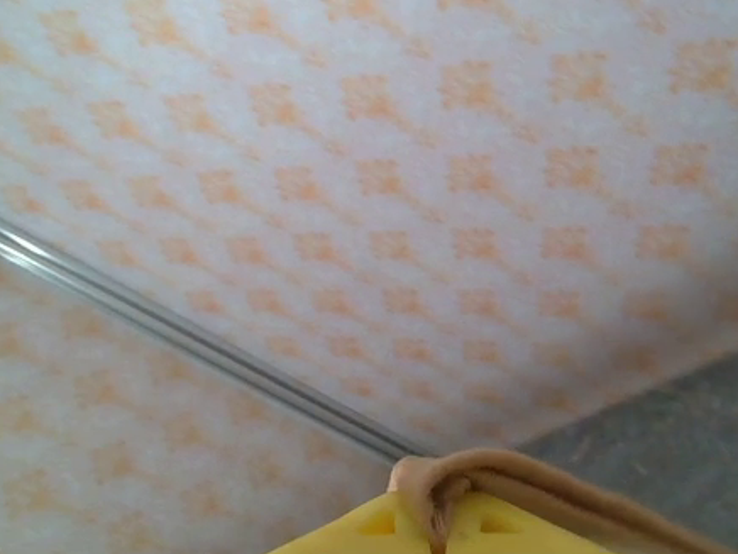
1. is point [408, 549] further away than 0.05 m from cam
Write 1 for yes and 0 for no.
1
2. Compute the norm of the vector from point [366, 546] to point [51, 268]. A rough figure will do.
0.92 m
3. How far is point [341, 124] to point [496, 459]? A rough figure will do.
0.57 m
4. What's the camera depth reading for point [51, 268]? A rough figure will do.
0.90 m
